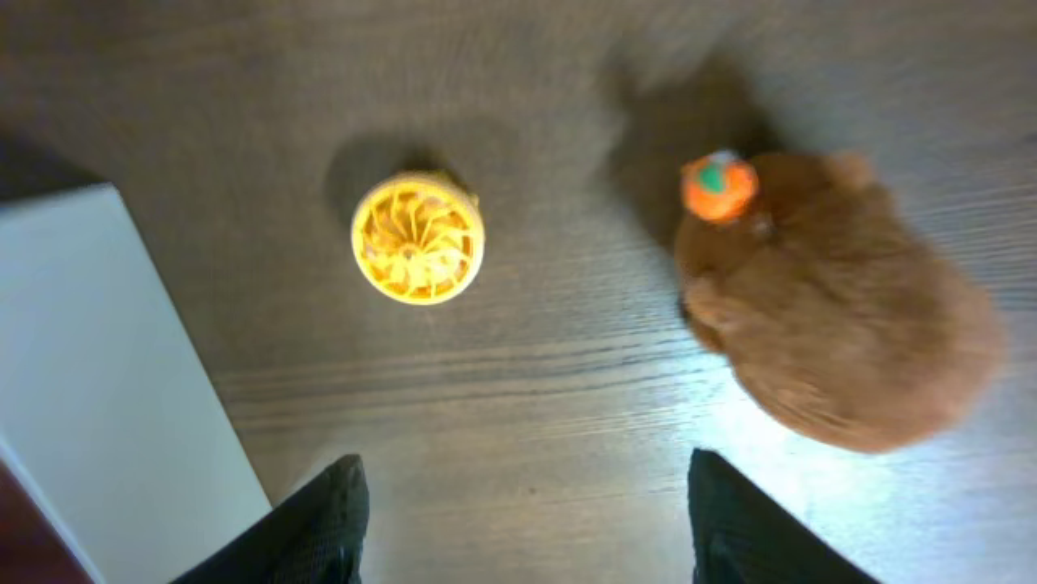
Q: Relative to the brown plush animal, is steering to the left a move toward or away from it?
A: away from
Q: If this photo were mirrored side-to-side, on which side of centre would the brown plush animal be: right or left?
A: left
